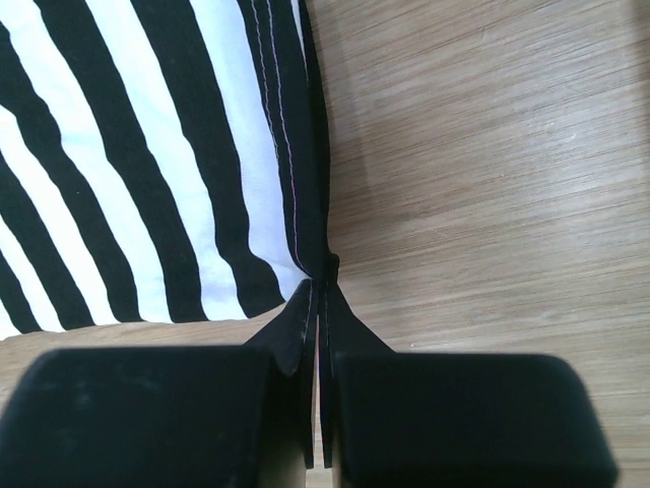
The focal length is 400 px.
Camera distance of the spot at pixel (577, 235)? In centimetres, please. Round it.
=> About 13cm.
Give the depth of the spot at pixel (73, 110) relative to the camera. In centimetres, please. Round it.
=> About 16cm.
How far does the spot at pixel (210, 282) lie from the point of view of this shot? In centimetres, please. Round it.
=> About 17cm.
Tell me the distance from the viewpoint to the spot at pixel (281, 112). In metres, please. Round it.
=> About 0.14m.
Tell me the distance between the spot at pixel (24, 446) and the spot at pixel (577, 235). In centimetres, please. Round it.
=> About 15cm.
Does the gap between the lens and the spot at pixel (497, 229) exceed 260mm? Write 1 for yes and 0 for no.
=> 0
